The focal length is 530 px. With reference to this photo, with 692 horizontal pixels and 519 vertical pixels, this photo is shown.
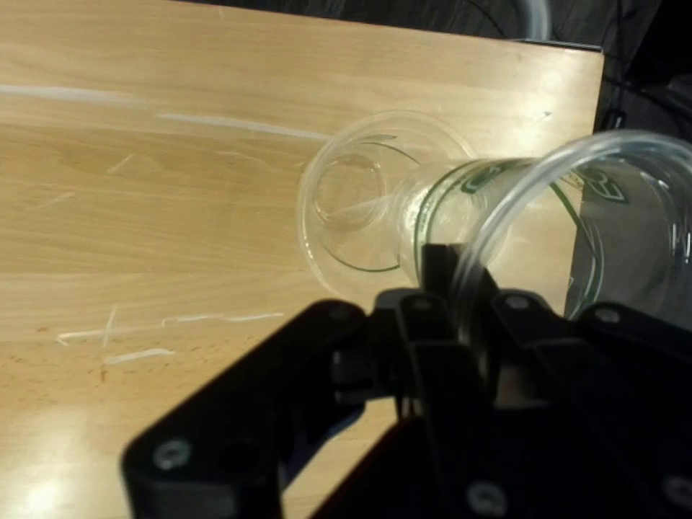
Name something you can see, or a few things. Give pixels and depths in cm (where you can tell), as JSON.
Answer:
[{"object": "tabletop", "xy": [117, 230], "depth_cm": 33.0}, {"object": "lone cup", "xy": [353, 215], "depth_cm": 35.3}, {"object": "nested cups", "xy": [580, 224]}]

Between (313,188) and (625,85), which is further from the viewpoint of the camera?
(625,85)

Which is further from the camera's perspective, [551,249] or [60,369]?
[551,249]

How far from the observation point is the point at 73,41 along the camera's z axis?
0.302 meters

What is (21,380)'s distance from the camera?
0.338 m

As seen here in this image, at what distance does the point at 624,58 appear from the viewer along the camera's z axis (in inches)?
50.62

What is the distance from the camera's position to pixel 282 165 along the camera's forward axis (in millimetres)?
339

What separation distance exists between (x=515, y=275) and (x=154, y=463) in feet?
1.119

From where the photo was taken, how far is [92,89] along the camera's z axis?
0.310 m

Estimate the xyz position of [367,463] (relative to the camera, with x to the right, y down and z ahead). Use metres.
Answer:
(0.003, 0.032, 0.083)

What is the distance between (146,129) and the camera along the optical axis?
0.320 m

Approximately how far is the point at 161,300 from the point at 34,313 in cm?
7.3

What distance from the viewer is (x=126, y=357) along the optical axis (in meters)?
0.346

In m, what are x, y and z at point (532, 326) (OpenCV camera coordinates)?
(0.042, 0.015, 0.116)

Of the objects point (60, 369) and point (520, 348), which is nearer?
point (520, 348)

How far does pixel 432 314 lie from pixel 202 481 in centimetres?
6.2

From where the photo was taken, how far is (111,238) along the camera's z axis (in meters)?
0.330

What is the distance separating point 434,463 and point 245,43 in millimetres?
302
